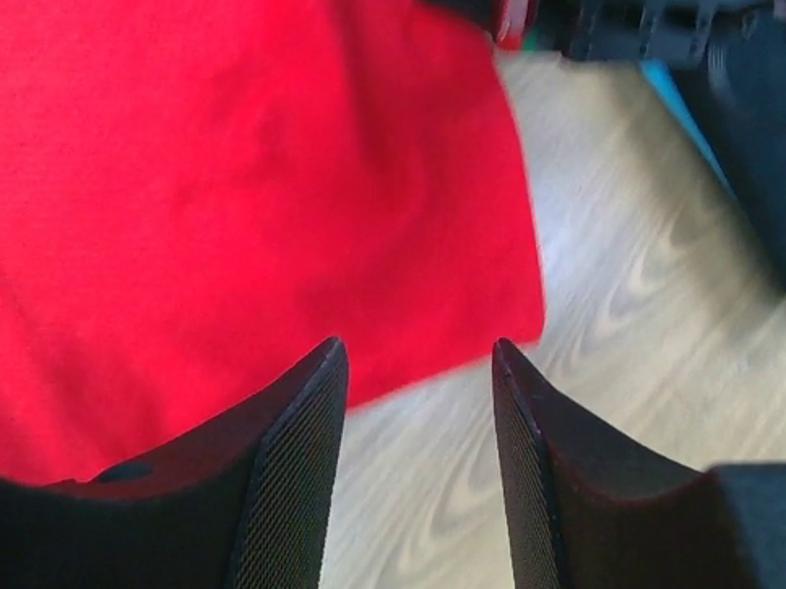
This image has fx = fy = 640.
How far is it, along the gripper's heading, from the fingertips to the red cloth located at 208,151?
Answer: 2.9 inches
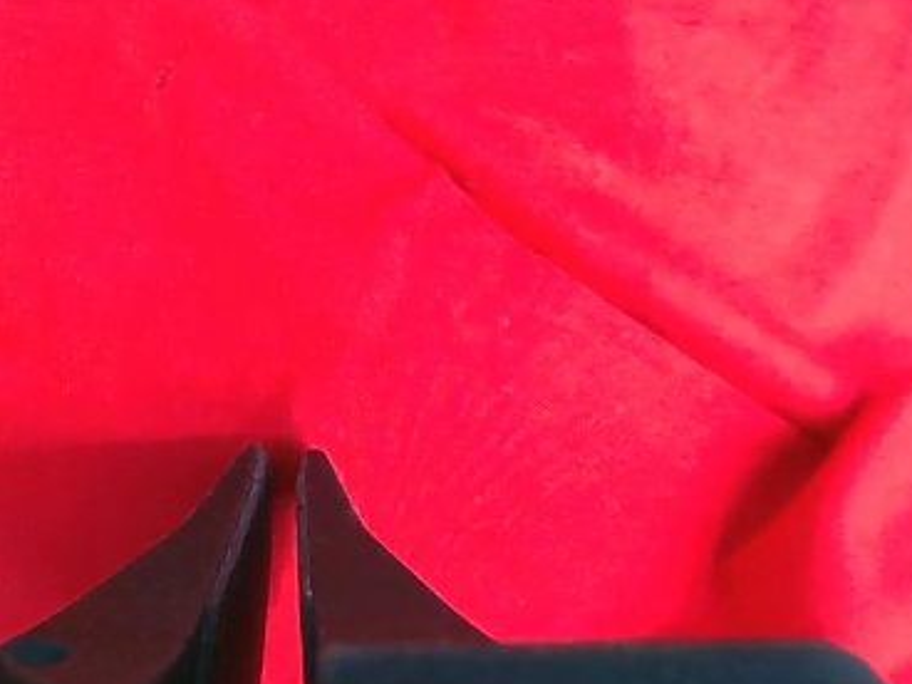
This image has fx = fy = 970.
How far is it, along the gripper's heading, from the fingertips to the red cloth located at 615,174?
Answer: 1.9 inches
